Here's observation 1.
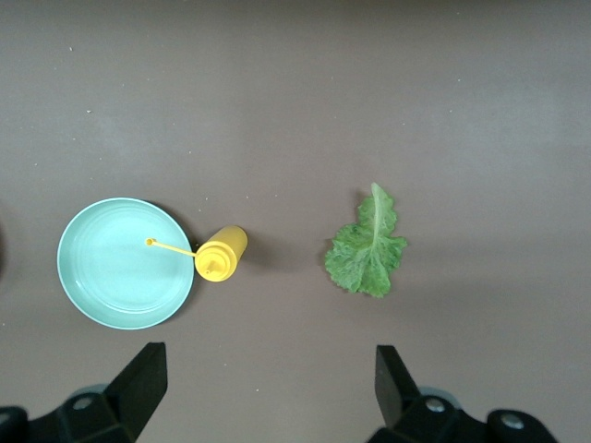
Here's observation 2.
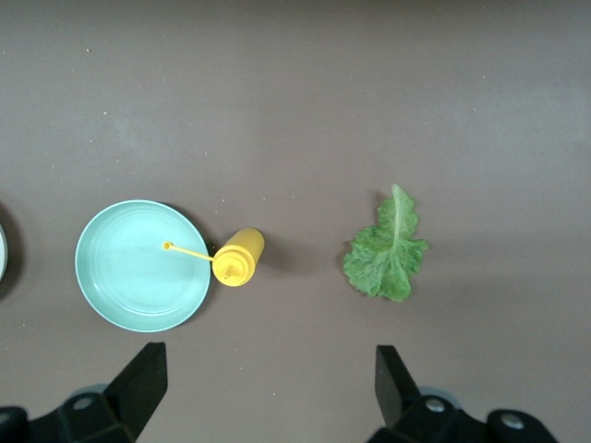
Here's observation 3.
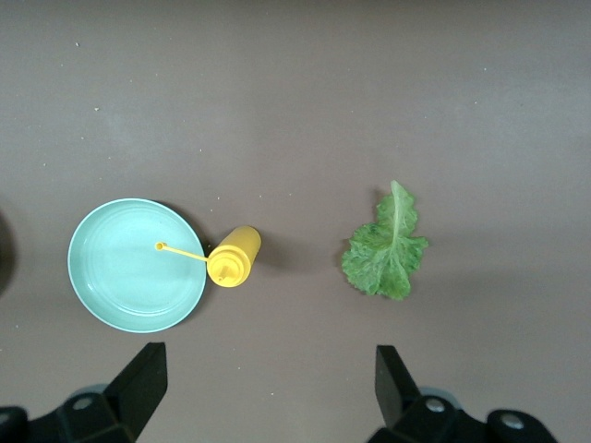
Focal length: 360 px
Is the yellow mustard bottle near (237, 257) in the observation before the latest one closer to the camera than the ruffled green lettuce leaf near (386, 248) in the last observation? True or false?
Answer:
True.
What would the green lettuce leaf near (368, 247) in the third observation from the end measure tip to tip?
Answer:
15 centimetres.
